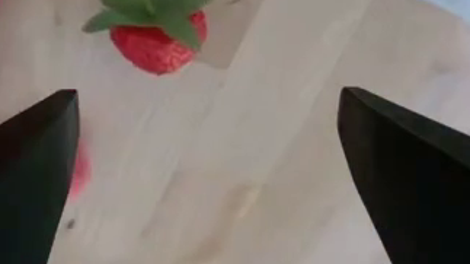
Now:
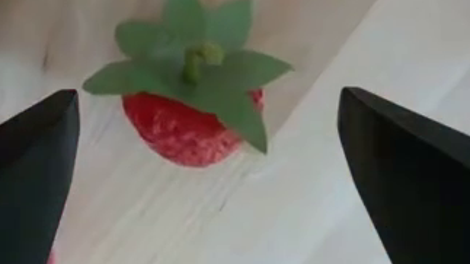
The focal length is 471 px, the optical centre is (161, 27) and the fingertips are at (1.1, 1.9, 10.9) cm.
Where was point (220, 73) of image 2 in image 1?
[169, 6]
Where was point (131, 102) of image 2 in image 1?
[115, 35]
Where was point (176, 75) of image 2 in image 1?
[141, 12]
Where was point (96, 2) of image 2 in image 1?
out of view
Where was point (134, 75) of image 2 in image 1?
[114, 17]
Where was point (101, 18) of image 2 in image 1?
out of view
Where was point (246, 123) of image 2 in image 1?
[187, 34]
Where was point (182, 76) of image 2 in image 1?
[145, 13]
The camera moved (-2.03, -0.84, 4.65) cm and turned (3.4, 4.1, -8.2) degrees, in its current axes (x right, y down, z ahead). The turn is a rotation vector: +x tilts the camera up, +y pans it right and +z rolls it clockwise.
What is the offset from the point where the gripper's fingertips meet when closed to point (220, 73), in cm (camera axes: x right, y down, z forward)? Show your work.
Same point in image 1: (169, 6)
Lens distortion: small
With the camera's turn undone = (169, 6) rotated by (-3.4, -4.1, 8.2) degrees = (136, 33)
Parallax in x = 136 - 220 = -84 px
Pixels from centre = 136 - 161 = -25 px
Depth = (focal length * move right - pixels from centre * move ahead) / parallax = (471 * (-2.03) - (-25) * 4.65) / (-84) = (-956.13 - (-116.25)) / (-84) = -839.88 / (-84) = 10.0 cm
Right of the camera = (x - centre x) * depth / focal length = (220 - 161) * 10.0 / 471 = 1.3 cm
Down from the camera = (y - centre y) * depth / focal length = (73 - 27) * 10.0 / 471 = 1.0 cm
From the fingertips = (right, down, depth) - fingertips = (1.3, 1.0, 10.0) - (1.1, 1.9, 10.9) = (0.2, -0.9, -0.9) cm
Between the fingers? maybe
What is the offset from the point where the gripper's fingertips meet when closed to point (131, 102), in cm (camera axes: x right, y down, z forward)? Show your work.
Same point in image 1: (115, 35)
Lens distortion: small
With the camera's turn undone = (115, 35) rotated by (-3.4, -4.1, 8.2) degrees = (78, 54)
Parallax in x = 78 - 131 = -53 px
Pixels from centre = 78 - 161 = -83 px
Depth = (focal length * move right - pixels from centre * move ahead) / parallax = (471 * (-2.03) - (-83) * 4.65) / (-53) = (-956.13 - (-385.95)) / (-53) = -570.18 / (-53) = 10.8 cm
Right of the camera = (x - centre x) * depth / focal length = (131 - 161) * 10.8 / 471 = -0.7 cm
Down from the camera = (y - centre y) * depth / focal length = (102 - 27) * 10.8 / 471 = 1.7 cm
From the fingertips = (right, down, depth) - fingertips = (-0.7, 1.7, 10.8) - (1.1, 1.9, 10.9) = (-1.8, -0.2, -0.1) cm
Between the fingers? yes
